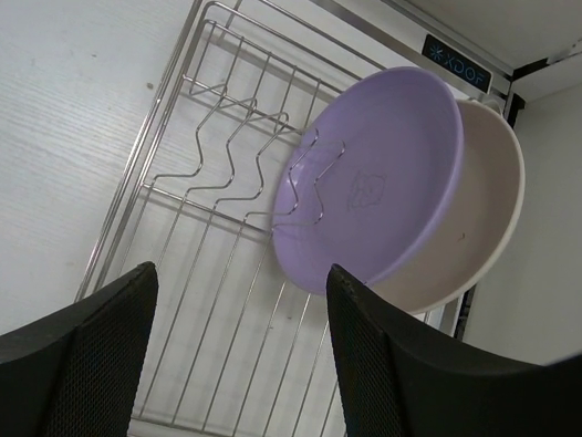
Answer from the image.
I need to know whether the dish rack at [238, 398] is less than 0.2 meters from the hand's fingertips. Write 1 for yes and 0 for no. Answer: 0
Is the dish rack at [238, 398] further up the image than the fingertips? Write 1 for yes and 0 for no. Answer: 0
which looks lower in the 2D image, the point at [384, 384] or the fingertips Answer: the point at [384, 384]
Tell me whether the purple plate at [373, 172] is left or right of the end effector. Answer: right
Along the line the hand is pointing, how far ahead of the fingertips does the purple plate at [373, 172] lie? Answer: around 18.0 centimeters
